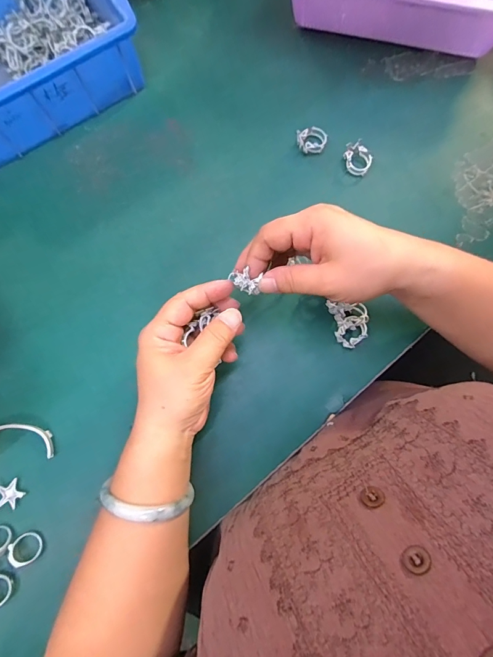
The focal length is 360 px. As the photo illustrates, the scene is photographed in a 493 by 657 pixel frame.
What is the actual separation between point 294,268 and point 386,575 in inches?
7.37

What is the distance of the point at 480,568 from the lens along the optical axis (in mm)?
164

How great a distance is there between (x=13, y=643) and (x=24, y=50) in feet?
1.840

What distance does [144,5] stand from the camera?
41.9 centimetres

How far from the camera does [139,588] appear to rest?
240mm

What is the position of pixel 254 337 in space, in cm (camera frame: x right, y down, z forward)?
(0.8, 0.9, 34.6)

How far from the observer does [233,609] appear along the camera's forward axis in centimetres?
19.8

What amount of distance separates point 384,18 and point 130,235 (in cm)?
34.1

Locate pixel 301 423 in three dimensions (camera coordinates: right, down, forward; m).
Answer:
(0.050, 0.085, 0.324)

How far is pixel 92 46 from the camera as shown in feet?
1.101

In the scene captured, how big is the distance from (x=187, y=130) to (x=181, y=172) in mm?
51

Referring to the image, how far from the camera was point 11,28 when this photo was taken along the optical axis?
1.223ft

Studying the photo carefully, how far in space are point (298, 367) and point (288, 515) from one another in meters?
0.141

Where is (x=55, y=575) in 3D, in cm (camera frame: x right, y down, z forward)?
(-16.0, 20.7, 30.2)

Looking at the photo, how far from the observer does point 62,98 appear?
0.360 metres

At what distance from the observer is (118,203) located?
378 mm

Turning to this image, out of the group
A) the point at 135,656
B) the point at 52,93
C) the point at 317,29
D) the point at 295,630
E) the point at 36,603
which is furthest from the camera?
the point at 317,29

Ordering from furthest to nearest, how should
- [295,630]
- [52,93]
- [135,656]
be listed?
[52,93]
[135,656]
[295,630]

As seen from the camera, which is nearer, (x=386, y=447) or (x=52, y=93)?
(x=386, y=447)

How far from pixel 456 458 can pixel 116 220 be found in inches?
14.08

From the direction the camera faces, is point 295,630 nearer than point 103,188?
Yes

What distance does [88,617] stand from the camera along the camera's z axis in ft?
0.761

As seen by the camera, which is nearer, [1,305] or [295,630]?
[295,630]
